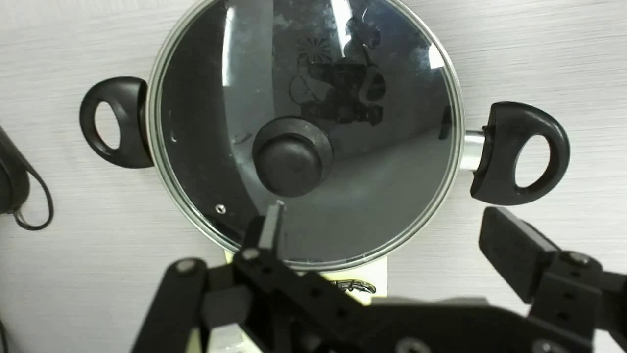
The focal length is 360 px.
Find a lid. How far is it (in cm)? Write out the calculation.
Pixel: (382, 166)
Edge pixels: (149, 136), (464, 136)
Size in pixels = 464 - 149 = 315 px
Real size ≈ 24.8 cm
Distance from the camera = focal length · real size / size in pixels = 360 · 24.8 / 315 = 28.3 cm
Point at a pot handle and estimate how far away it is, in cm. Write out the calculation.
Pixel: (500, 163)
Edge pixels: (513, 205), (534, 107)
Size in pixels = √((534 - 513)² + (205 - 107)²) = 100 px
Real size ≈ 7.6 cm
Distance from the camera = focal length · real size / size in pixels = 360 · 7.6 / 100 = 27.4 cm
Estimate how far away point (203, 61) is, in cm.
27.8
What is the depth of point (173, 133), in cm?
30.0
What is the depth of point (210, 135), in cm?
30.2
